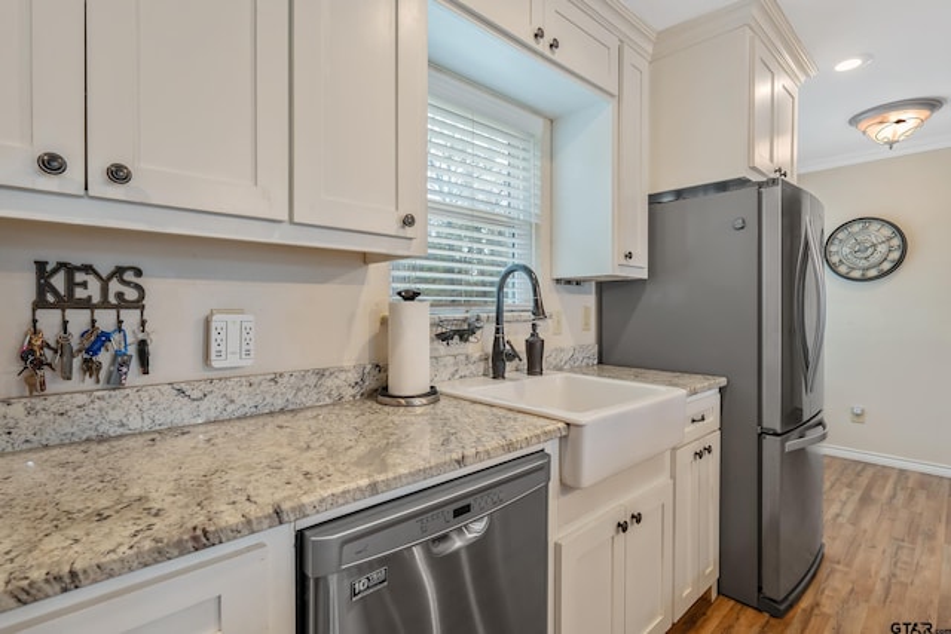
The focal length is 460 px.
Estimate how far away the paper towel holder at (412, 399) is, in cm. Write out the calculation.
Edges: (375, 397), (439, 396)
Actual span ≈ 18.8 cm
Span in pixels = √((439 - 375)² + (397 - 396)²) = 64 px
Distance from the camera = focal length · actual span / span in pixels = 460 · 18.8 / 64 = 135.1 cm
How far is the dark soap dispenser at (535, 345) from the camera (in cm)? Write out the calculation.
Edges: (534, 322), (534, 375)
Actual span ≈ 21.9 cm
Span in pixels = 375 - 322 = 53 px
Distance from the camera = focal length · actual span / span in pixels = 460 · 21.9 / 53 = 190.1 cm
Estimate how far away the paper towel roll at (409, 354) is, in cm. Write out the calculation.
Edges: (409, 300), (409, 396)
Actual span ≈ 28.8 cm
Span in pixels = 396 - 300 = 96 px
Distance from the camera = focal length · actual span / span in pixels = 460 · 28.8 / 96 = 138.0 cm
